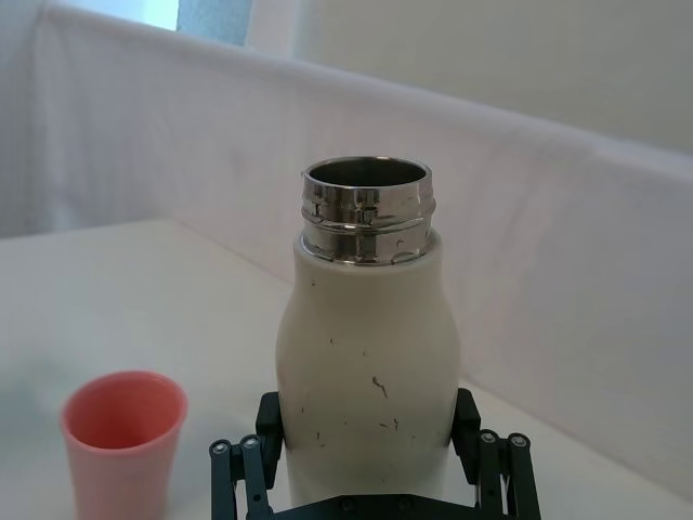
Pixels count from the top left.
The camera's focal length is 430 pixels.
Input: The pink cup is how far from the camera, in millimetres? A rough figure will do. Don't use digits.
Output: two hundred eighty-three millimetres
